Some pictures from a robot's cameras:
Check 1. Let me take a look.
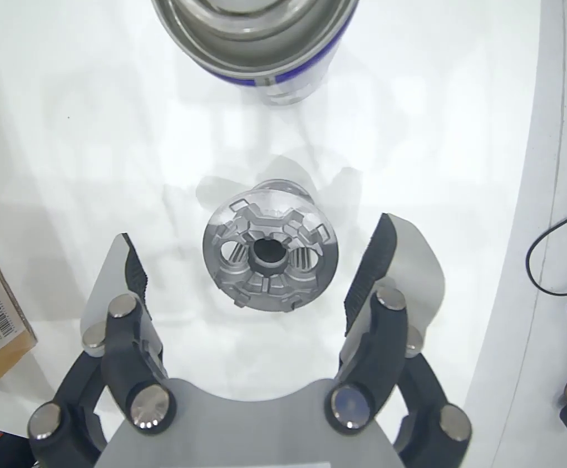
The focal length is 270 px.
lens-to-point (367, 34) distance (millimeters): 125
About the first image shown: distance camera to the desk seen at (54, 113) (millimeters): 151
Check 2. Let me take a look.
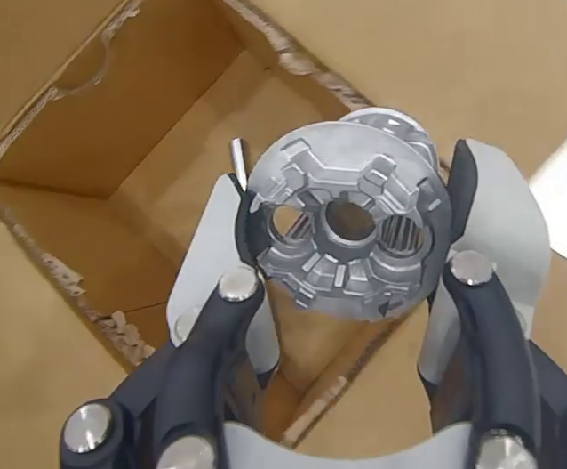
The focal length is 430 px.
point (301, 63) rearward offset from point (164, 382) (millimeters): 212
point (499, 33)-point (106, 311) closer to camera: point (499, 33)
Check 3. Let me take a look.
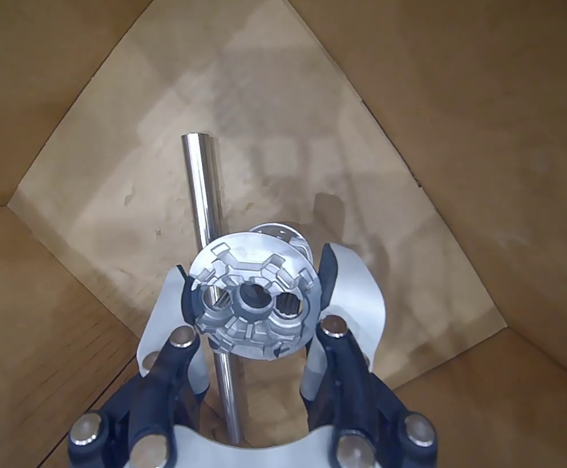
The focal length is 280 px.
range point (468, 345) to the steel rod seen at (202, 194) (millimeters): 210
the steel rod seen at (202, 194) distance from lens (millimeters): 162
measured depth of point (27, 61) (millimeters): 114
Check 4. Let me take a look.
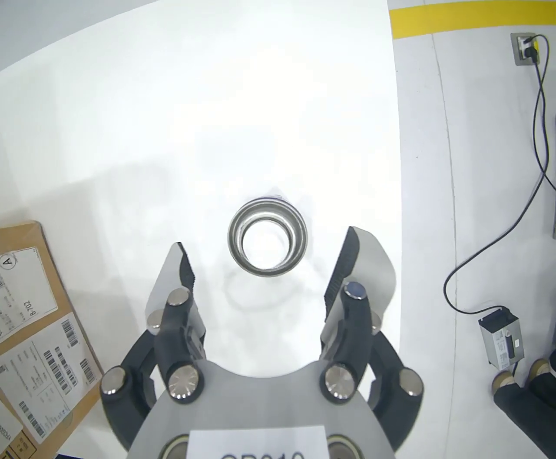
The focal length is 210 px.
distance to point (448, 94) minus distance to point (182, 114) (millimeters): 496
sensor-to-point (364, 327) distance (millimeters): 68
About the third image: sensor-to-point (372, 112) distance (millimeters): 161
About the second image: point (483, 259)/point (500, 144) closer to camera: point (483, 259)
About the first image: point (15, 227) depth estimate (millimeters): 190
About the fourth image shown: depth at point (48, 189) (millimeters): 212
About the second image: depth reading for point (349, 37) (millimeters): 266
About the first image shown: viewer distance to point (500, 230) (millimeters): 163
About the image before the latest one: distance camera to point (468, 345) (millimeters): 197
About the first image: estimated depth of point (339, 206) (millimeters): 165
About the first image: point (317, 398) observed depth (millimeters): 68
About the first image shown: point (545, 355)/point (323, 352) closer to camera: point (323, 352)
